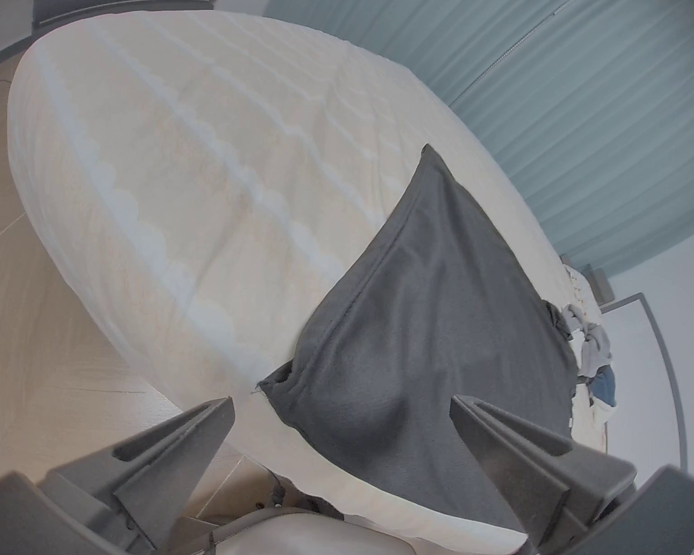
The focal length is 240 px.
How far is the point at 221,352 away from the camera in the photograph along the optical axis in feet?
0.334

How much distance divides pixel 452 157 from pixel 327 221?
449 mm

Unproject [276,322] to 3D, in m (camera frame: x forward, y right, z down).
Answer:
(0.119, -0.037, 0.024)

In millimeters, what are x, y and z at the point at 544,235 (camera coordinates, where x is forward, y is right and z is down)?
(1039, 1052, -233)

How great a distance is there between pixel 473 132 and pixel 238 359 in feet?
5.587

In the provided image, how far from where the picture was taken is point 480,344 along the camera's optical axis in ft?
0.677

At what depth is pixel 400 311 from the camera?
0.160 m

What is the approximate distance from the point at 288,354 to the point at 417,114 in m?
0.597

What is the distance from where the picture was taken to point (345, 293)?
0.149 meters

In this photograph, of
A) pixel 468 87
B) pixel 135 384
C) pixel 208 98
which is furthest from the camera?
pixel 468 87

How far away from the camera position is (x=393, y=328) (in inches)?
5.97

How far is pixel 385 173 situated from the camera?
0.248m

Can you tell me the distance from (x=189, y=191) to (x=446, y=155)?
1.563ft

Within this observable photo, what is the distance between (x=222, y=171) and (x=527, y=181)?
176.6 centimetres

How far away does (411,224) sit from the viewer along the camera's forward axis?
21.9cm

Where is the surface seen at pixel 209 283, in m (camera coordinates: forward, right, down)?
(0.108, -0.069, 0.003)

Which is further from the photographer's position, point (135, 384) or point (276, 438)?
point (135, 384)

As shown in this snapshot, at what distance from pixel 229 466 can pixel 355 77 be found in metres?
0.806

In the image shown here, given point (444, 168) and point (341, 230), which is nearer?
point (341, 230)

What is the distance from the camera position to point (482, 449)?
6.3cm

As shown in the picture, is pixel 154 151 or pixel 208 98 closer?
pixel 154 151

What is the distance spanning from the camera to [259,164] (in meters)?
0.155

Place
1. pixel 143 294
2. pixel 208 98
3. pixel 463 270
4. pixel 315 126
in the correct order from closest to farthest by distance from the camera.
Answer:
pixel 143 294 < pixel 208 98 < pixel 315 126 < pixel 463 270
